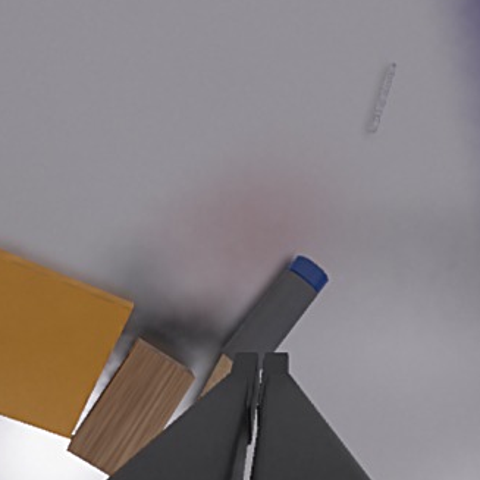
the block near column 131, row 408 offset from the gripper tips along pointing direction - 80 millimeters
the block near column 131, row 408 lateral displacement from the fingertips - Left by 58 millimeters
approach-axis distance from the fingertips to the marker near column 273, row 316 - 107 millimeters
